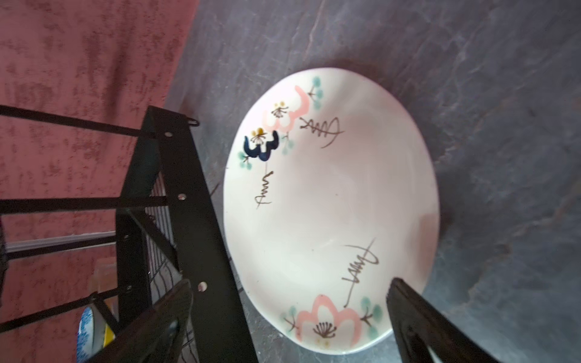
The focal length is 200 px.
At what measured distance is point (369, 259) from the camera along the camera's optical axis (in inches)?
5.23

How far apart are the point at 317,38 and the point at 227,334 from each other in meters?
0.263

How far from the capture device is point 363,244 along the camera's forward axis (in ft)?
0.448

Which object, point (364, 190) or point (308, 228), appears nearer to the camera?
point (364, 190)

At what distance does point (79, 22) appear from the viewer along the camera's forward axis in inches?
13.14

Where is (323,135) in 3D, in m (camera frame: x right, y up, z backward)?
(0.029, 0.030, -0.161)

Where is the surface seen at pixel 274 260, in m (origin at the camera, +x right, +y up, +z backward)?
(-0.012, -0.074, -0.192)

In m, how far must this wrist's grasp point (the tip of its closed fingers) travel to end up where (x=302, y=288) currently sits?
0.082

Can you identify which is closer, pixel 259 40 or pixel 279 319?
pixel 279 319

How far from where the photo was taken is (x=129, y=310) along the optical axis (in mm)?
357

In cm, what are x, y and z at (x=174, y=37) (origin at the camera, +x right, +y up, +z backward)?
(-22.6, 26.0, -40.8)

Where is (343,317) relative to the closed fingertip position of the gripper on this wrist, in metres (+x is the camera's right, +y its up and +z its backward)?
(0.039, -0.039, -0.044)

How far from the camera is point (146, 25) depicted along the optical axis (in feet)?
1.225

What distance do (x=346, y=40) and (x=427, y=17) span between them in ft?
0.180

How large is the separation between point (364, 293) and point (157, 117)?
31.7cm

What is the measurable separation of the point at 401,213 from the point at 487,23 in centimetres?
10.4

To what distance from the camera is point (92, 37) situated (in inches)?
13.93

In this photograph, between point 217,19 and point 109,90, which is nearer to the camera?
point 217,19

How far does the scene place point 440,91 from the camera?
12.0cm

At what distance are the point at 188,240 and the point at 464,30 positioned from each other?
265mm

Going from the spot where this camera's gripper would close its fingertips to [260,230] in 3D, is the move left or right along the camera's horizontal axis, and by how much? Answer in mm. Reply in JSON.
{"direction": "left", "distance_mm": 26}

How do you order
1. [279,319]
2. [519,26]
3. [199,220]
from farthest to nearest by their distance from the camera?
[199,220]
[279,319]
[519,26]

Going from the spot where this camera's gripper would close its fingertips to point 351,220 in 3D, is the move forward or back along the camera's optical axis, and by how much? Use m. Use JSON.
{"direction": "forward", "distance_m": 0.050}

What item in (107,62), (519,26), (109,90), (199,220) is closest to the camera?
(519,26)

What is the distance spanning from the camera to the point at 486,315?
103mm

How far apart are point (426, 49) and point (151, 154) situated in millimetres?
402

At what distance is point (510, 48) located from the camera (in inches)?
3.99
